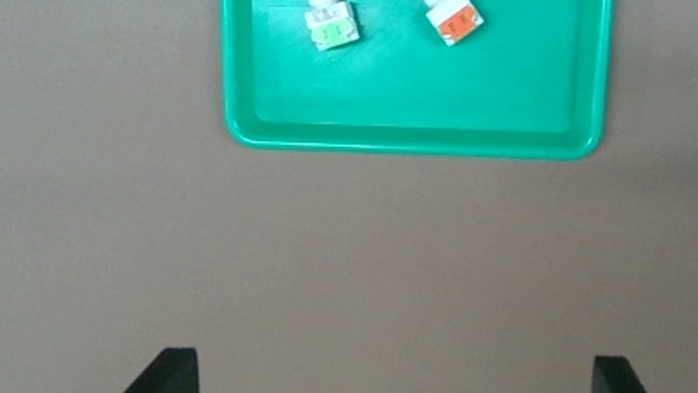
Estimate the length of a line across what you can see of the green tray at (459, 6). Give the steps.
Physical size ≈ 33.8 cm
Opposite edges: (222, 2), (612, 9)
Size in pixels = √((612 - 222)² + (9 - 2)²) = 390 px
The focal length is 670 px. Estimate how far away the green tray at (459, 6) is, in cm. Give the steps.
Distance from the camera = focal length · physical size / size in pixels = 670 · 33.8 / 390 = 58.1 cm
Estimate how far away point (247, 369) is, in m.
0.681
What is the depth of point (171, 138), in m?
0.630
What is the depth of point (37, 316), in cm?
67.4
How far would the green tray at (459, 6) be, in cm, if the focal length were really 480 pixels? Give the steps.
Distance from the camera = focal length · physical size / size in pixels = 480 · 33.8 / 390 = 41.6 cm
